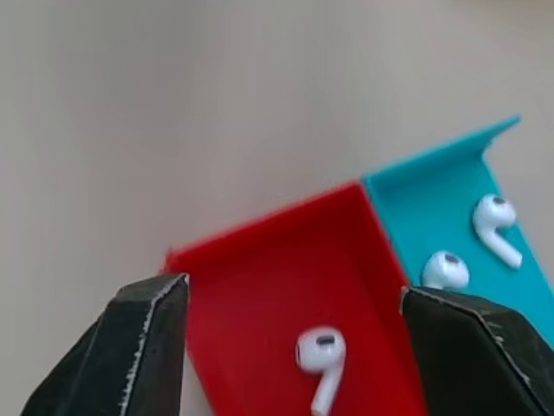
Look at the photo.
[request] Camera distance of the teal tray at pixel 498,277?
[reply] It's roughly 21.4cm from the lens.
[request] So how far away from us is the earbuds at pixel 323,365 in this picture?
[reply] Close to 19.1cm.
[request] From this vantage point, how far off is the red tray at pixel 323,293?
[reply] Around 20.2cm.
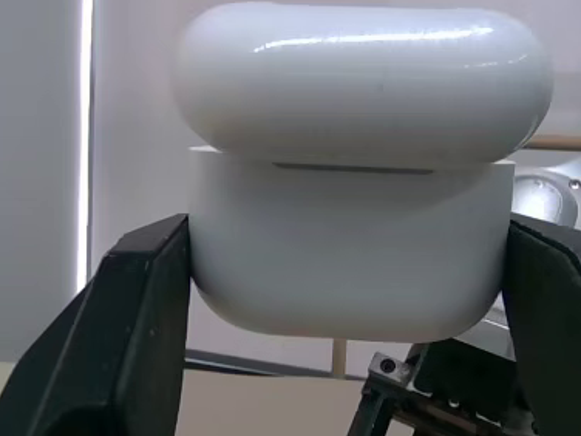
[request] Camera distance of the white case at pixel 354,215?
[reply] It's roughly 9.2cm from the lens.
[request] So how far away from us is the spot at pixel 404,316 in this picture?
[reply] Close to 9.4cm.
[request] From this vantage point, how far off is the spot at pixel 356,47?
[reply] Around 7.6cm.
